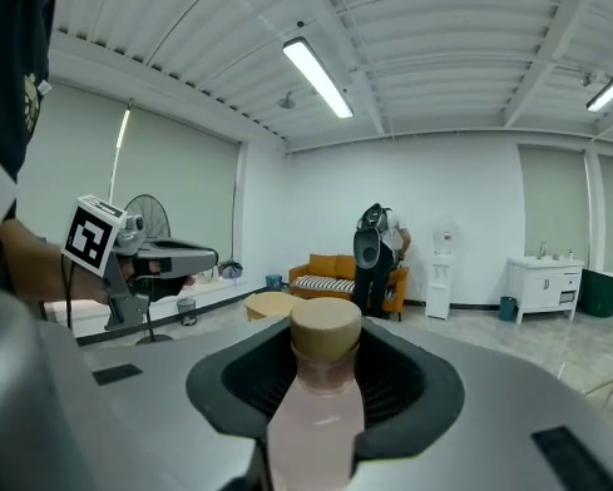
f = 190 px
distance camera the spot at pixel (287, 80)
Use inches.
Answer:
68.8in.
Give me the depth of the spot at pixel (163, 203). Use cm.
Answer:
209.7cm.
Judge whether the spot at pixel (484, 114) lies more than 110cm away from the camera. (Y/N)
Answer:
Y.
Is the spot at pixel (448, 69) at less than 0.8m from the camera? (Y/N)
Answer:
N.
